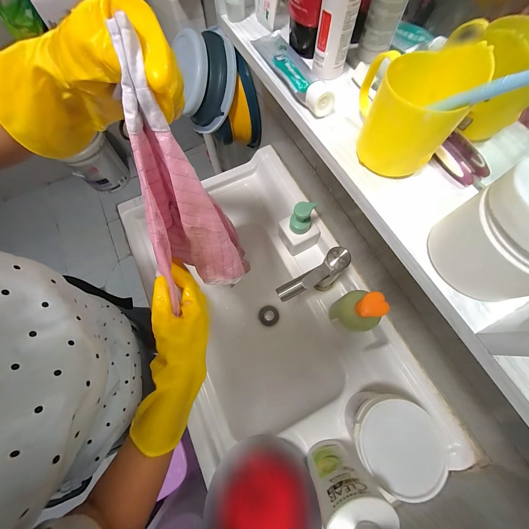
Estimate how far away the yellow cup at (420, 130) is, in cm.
19.4
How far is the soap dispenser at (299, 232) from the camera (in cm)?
51.7
